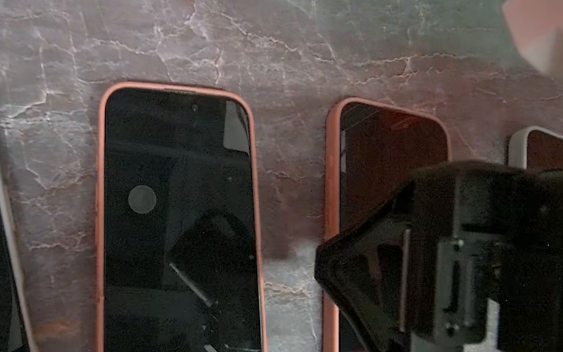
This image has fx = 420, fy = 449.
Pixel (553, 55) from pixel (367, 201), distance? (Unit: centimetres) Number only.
9.2

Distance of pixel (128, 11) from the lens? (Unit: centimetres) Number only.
20.2

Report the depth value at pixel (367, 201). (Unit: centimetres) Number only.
23.3

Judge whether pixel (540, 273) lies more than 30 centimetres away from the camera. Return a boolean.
false

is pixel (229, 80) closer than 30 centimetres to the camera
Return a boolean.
true

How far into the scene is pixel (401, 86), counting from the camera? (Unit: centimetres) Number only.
27.8

